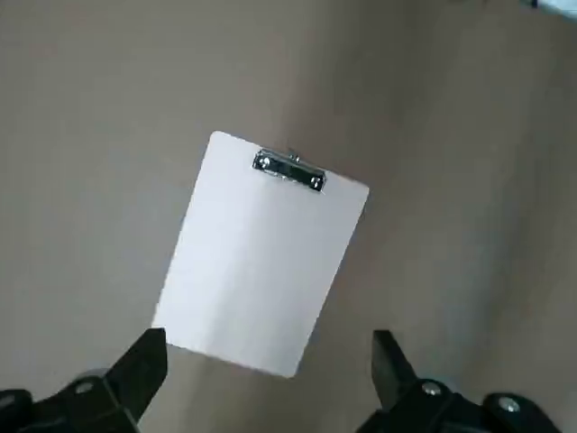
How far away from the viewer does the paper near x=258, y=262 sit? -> 488 millimeters, roughly.
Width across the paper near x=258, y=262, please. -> Something like 221 millimeters.
